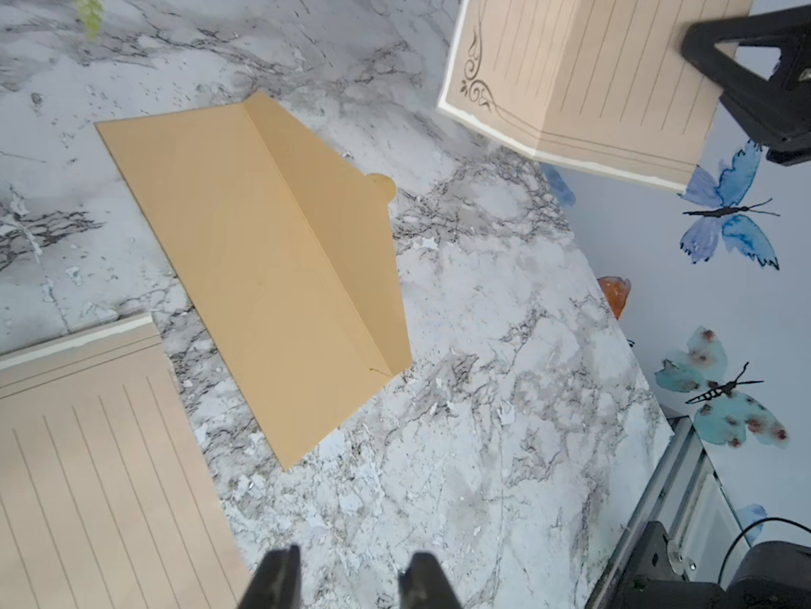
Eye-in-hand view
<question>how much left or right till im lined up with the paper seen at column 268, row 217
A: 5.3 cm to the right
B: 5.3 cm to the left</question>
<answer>B</answer>
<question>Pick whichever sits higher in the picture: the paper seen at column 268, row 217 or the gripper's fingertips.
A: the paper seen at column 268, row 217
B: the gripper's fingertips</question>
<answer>A</answer>
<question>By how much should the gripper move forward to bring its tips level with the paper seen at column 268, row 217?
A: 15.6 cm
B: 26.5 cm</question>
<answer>B</answer>
